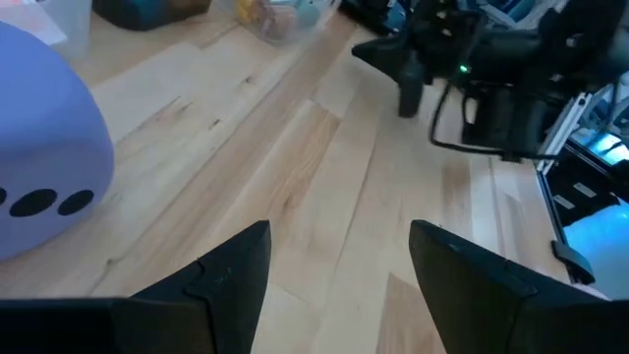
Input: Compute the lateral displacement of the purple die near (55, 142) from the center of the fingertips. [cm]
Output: left by 11.4cm
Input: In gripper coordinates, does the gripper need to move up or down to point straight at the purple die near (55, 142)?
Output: up
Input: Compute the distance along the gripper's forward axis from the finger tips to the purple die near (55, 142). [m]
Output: 0.026m
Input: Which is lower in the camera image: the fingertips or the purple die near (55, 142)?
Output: the fingertips
